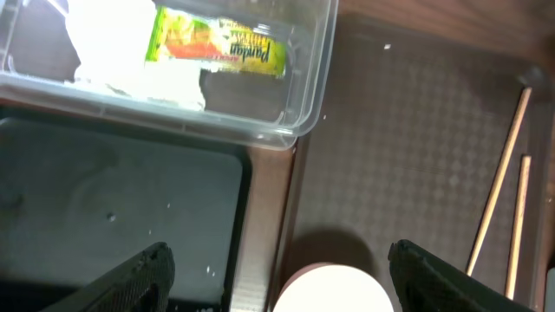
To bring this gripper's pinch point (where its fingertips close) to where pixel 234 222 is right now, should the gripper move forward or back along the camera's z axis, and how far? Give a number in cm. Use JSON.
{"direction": "forward", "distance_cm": 20.6}

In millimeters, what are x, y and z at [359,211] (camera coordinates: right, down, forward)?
(90, 61, 316)

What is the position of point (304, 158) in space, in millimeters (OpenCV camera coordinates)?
(28, 1, 313)

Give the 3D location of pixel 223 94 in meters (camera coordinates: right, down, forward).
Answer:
(-0.061, -0.068, 0.306)

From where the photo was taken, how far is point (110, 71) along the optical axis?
0.891ft

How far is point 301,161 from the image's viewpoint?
0.313m

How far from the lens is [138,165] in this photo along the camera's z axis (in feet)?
0.965

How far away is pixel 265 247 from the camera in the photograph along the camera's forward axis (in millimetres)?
302

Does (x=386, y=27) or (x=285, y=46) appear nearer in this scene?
(x=285, y=46)

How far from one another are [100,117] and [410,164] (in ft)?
1.133

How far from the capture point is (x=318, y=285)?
10.51 inches

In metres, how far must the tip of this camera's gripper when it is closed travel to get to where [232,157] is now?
0.219

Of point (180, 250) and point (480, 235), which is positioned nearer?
point (180, 250)

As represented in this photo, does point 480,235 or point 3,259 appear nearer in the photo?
point 3,259

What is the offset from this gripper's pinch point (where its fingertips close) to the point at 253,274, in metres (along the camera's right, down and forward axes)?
(-0.027, 0.091, 0.203)

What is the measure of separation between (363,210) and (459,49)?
232 millimetres

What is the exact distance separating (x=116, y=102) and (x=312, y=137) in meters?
0.194

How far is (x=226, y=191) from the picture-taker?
0.302 meters

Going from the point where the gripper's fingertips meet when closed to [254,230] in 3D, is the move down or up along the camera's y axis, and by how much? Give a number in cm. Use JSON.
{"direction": "down", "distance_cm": 4.5}

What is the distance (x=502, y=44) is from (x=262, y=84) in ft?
1.031

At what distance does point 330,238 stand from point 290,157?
3.94 inches

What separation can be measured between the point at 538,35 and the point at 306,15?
311 mm

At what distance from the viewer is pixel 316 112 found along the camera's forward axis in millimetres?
215

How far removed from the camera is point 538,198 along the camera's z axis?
1.107 ft

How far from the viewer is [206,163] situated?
30.2cm
